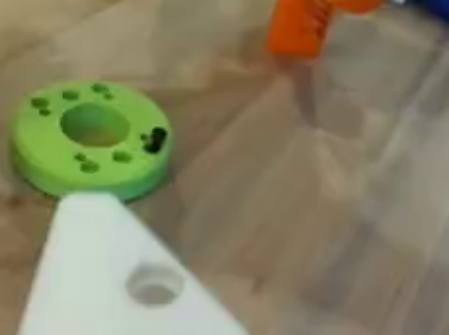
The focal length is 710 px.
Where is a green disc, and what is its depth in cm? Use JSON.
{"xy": [90, 129], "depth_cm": 41.4}
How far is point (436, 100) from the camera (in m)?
0.541
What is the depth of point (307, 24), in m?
0.525
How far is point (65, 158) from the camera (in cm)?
37.1
